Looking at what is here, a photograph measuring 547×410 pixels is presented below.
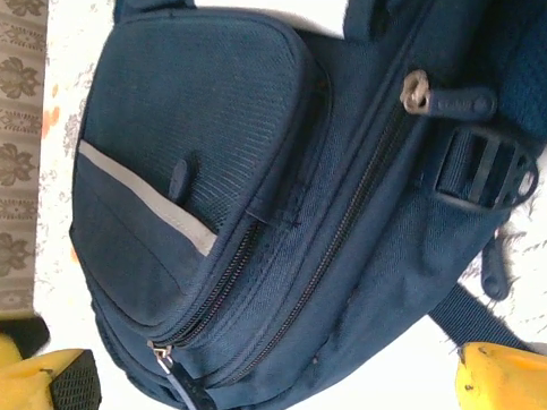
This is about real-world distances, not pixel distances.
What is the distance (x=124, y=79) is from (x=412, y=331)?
236 mm

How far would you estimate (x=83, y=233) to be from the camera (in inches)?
11.71

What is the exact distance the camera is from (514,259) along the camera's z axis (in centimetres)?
20.5

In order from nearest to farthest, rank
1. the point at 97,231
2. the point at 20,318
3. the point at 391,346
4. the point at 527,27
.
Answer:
the point at 527,27
the point at 20,318
the point at 391,346
the point at 97,231

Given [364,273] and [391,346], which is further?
[391,346]

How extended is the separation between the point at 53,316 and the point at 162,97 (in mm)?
454

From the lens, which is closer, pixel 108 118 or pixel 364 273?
pixel 364 273

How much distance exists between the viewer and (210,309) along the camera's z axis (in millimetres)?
181

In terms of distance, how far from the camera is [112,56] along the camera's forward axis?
1.030ft

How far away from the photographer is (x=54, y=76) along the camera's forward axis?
626 millimetres

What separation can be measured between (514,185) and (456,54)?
0.06 m

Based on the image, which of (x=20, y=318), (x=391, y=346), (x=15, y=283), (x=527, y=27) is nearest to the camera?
(x=527, y=27)

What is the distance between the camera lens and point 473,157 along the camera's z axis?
0.17m

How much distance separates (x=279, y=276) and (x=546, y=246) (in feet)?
0.40

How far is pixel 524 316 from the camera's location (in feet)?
0.66

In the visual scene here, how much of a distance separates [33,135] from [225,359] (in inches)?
26.36

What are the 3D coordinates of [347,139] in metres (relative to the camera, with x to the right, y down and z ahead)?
(0.030, -0.026, 0.178)

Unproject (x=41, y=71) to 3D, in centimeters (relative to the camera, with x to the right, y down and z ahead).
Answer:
(-39.1, -22.4, 73.1)

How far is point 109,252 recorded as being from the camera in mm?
255

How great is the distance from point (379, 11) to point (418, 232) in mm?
92

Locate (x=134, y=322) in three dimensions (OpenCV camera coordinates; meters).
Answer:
(-0.064, 0.054, 0.204)

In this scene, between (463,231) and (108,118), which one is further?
(108,118)

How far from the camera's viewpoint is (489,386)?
0.08m
